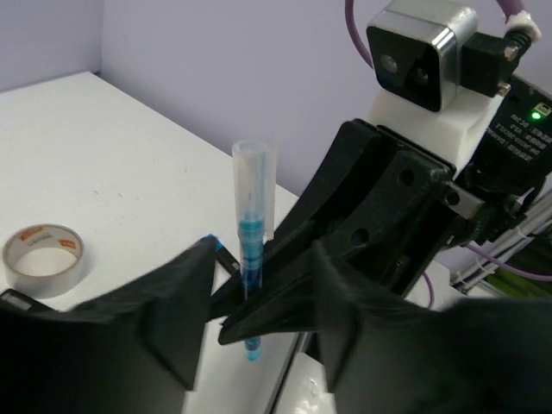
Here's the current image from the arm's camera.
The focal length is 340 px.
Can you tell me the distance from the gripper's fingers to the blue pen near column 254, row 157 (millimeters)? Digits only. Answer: 51
